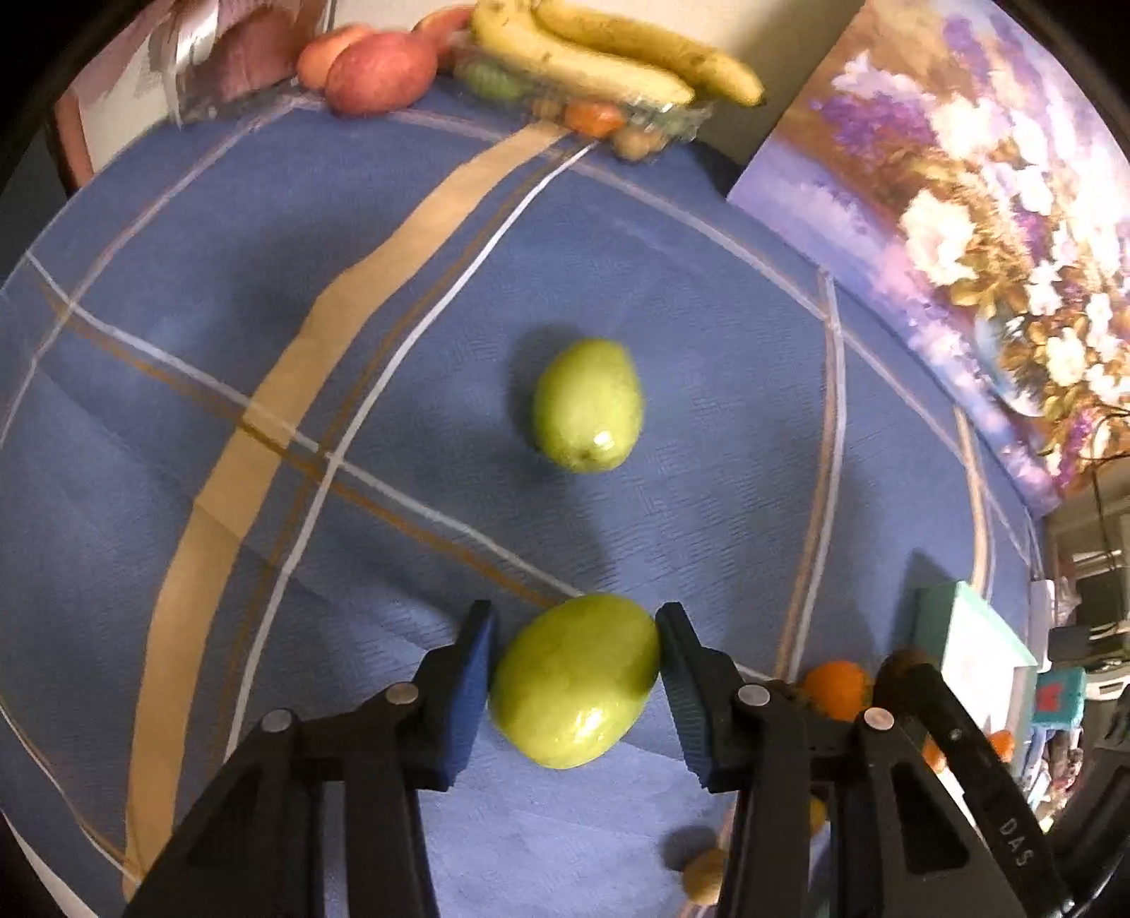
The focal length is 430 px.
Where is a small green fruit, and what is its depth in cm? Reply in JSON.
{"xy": [586, 396], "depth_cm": 12.8}
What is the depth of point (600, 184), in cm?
20.7
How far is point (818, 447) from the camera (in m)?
0.20
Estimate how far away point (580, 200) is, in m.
0.20
